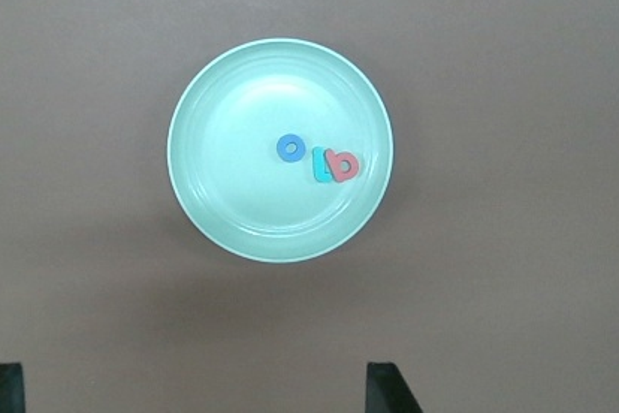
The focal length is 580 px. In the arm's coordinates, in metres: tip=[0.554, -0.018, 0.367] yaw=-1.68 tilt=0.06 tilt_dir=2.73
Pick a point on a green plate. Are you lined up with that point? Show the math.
Green plate: pixel (280, 130)
Going straight down, the gripper lands at: (229, 166)
Error right in the image ≈ 0.047 m
Error up in the image ≈ 0.031 m
Image right, in the arm's axes = (cos(yaw), sin(yaw)) = (cos(-1.68), sin(-1.68)) = (-0.109, -0.994)
Image up, in the arm's axes = (-sin(yaw), cos(yaw)) = (0.994, -0.109)
Move = error right × image right + error up × image up = 0.047 × (-0.109, -0.994) + 0.031 × (0.994, -0.109) = (0.026, -0.050) m
Target = tip + move = (0.554, -0.018) + (0.026, -0.050) = (0.580, -0.068) m
Length of the move = √(0.026² + (-0.050)²) = 0.056 m
Lined up (within 0.02 m)? 0.056 ≥ 0.02, so no
